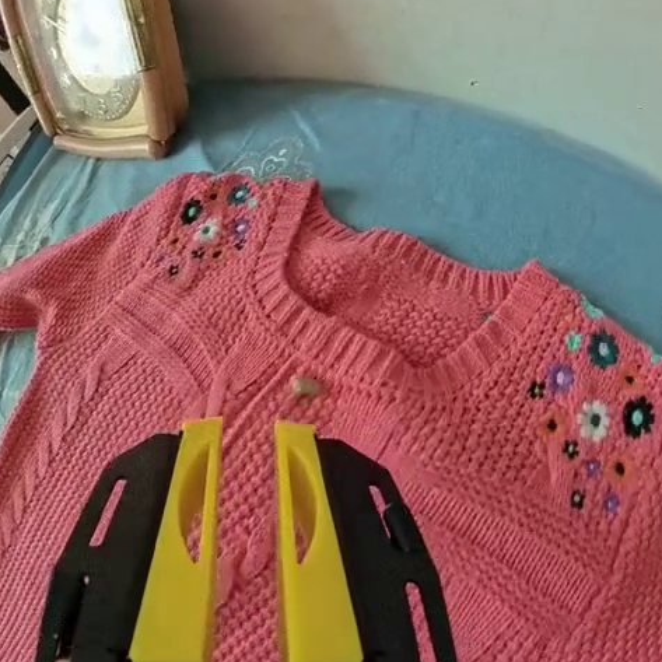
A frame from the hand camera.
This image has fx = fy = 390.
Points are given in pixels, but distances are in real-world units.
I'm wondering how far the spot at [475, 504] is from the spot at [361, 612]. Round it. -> Roughly 15 cm
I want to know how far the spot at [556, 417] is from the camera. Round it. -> Roughly 19 cm
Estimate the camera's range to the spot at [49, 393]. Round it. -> Roughly 28 cm
